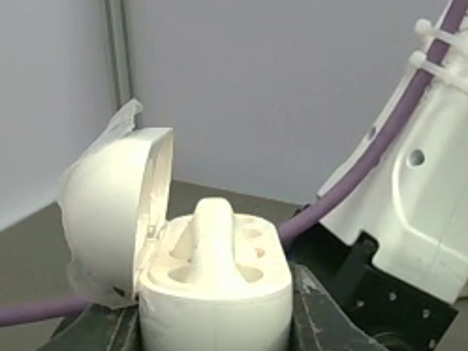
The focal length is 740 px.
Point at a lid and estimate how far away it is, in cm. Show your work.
Position in the image: (117, 188)
Endpoints: (101, 300), (121, 138)
Size in the image = √((121 − 101)² + (300 − 138)²) = 163 px
Real size ≈ 2.5 cm
Distance = focal length × real size ÷ size in the image = 740 × 2.5 ÷ 163 = 11.3 cm
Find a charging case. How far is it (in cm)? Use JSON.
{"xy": [205, 273], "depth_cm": 10.9}
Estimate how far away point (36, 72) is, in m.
0.957
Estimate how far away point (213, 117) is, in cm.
103.2
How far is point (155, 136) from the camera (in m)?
0.124
